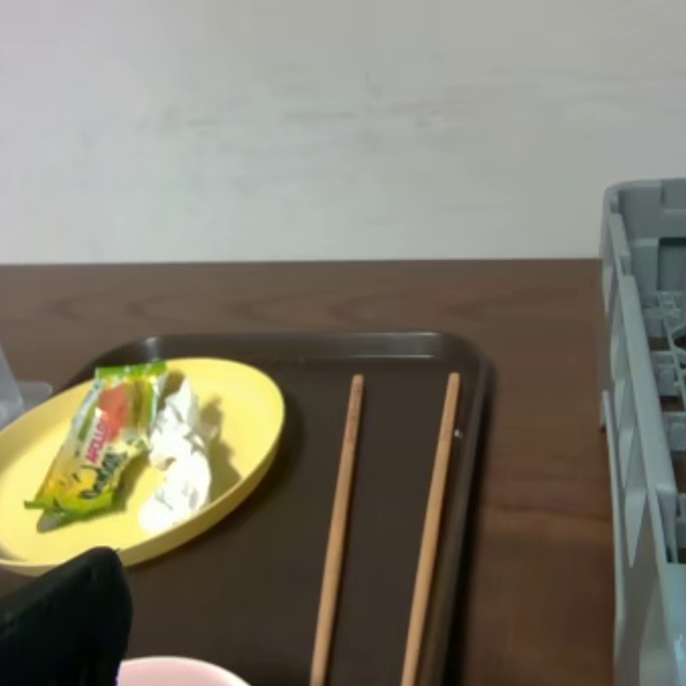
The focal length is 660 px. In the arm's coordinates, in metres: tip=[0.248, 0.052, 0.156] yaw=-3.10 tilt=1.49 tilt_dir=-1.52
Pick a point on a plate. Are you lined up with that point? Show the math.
Plate: pixel (17, 482)
Spot straight below the gripper: below the picture
Gap right in the picture ≈ -0.269 m
Gap up in the picture ≈ 0.232 m
Picture right, in the arm's axes = (cos(yaw), sin(yaw)) = (cos(-3.10), sin(-3.10)) = (-0.999, -0.042)
Picture up, in the arm's axes = (-sin(yaw), cos(yaw)) = (0.042, -0.999)
Move = gap right · picture right + gap up · picture up = -0.269 · (-0.999, -0.042) + 0.232 · (0.042, -0.999) = (0.278, -0.220) m
Goal = tip + move = (0.248, 0.052) + (0.278, -0.220) = (0.526, -0.168) m
Length of the move = √(0.278² + (-0.220)²) = 0.355 m
Lined up (within 0.02 m)? 0.355 ≥ 0.02, so no
